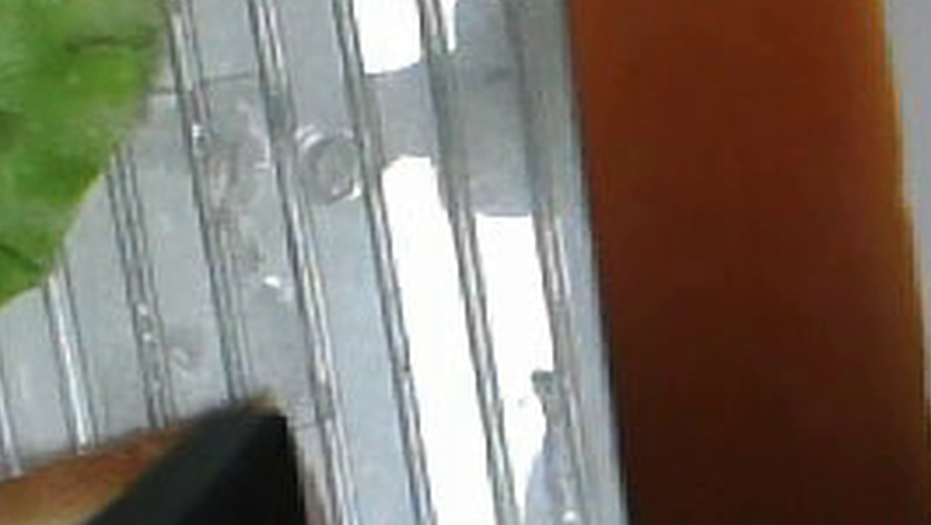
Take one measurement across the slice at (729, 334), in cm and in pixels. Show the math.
True span ≈ 1.7 cm
Edge pixels: (610, 349), (920, 312)
Span in the image = √((920 - 610)² + (349 - 312)²) = 312 px
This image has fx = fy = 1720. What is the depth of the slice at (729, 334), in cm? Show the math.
Depth = focal length × true span / span in the image = 1720 × 1.7 / 312 = 9.4 cm
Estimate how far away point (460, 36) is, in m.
0.231
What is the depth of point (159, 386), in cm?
23.6
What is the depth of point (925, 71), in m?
0.234
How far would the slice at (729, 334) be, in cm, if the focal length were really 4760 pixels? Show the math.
Depth = focal length × true span / span in the image = 4760 × 1.7 / 312 = 25.9 cm
